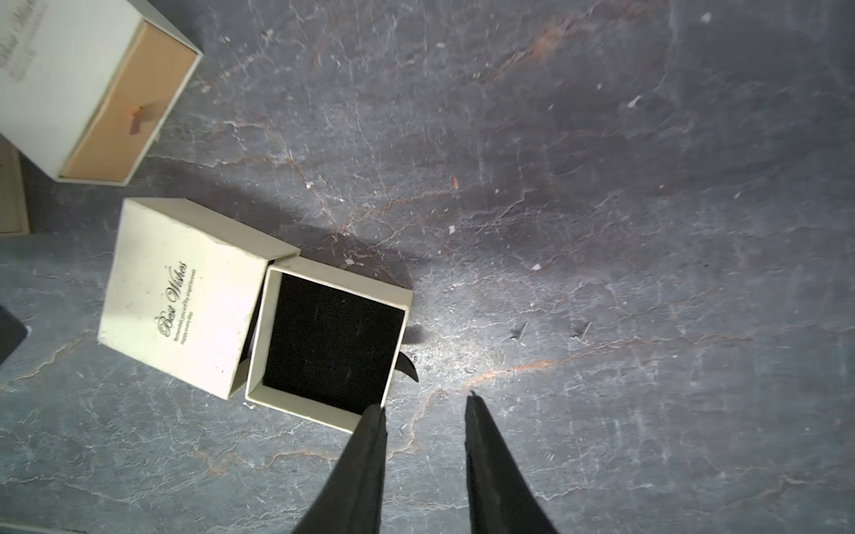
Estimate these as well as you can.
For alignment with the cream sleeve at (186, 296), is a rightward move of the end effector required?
No.
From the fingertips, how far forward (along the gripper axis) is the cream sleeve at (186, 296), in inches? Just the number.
2.7
